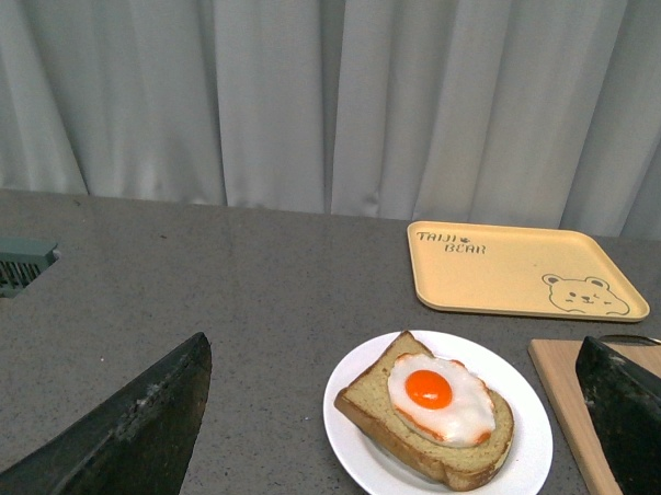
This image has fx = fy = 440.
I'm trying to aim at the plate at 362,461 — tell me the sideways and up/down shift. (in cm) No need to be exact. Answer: 0 cm to the left, 24 cm down
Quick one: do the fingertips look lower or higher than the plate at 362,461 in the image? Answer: Higher
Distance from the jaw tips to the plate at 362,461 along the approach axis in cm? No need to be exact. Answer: Approx. 14 cm
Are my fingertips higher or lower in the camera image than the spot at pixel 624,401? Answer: Higher
